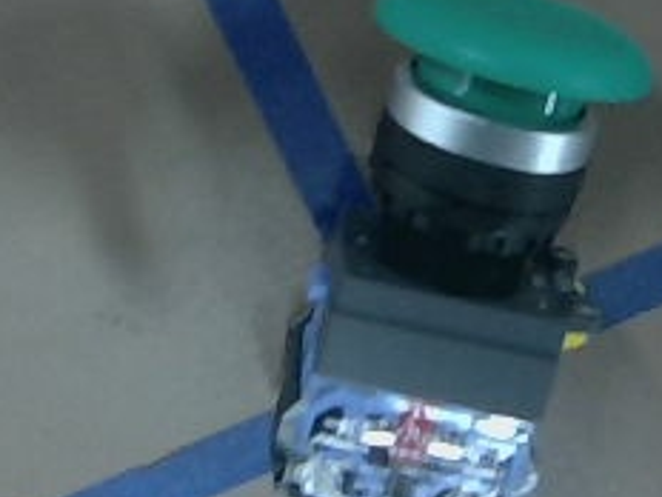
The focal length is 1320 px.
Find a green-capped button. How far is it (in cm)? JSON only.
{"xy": [512, 55], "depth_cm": 16.9}
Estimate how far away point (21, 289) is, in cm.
20.8
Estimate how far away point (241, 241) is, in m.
0.208
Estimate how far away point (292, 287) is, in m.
0.210
